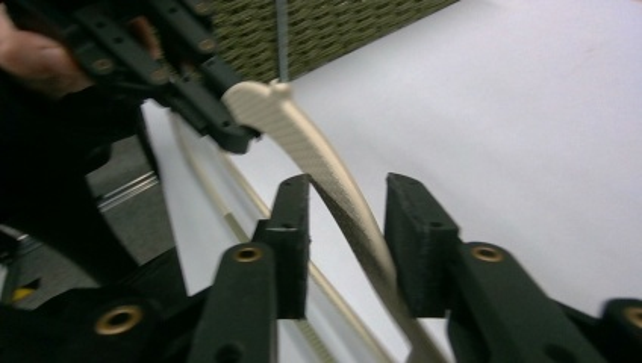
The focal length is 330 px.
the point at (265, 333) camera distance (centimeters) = 5
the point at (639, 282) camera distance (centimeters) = 17
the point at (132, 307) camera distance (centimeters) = 6
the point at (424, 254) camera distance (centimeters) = 7
